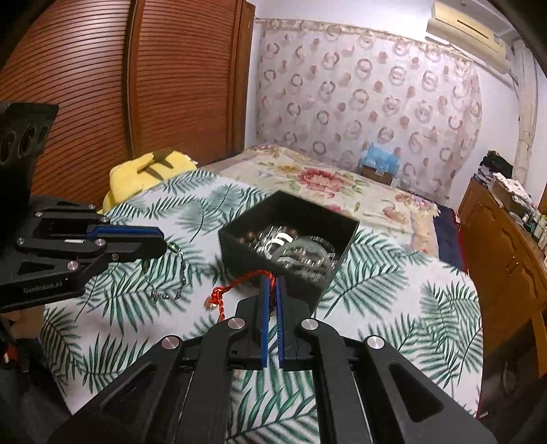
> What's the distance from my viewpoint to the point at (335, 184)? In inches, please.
45.5 in.
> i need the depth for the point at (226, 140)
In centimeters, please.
131.5 cm.
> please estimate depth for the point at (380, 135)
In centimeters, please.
166.7 cm.
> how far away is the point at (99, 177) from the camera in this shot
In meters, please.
0.663 m.
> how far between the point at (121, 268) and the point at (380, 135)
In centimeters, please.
212.0 cm.
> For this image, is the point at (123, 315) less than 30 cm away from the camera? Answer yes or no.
Yes.
